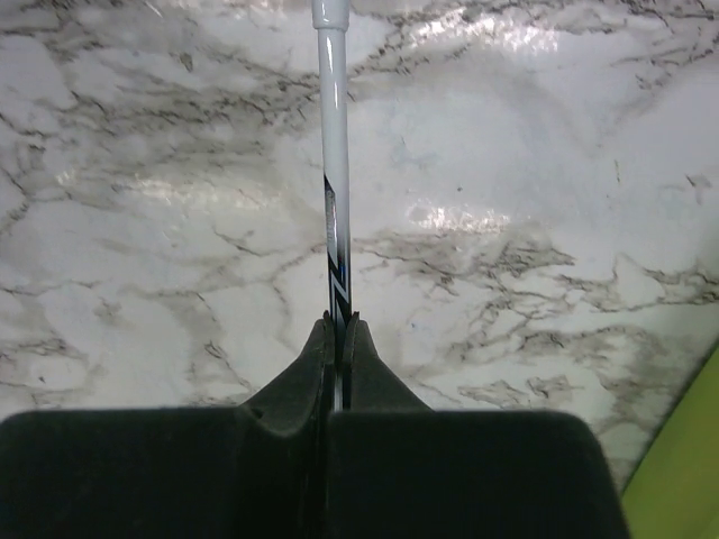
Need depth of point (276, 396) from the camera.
Around 84 mm
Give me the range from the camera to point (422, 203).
Around 216 mm
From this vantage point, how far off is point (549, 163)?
Around 208 mm
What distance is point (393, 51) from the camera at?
Around 186 mm
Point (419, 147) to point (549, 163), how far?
Around 63 mm
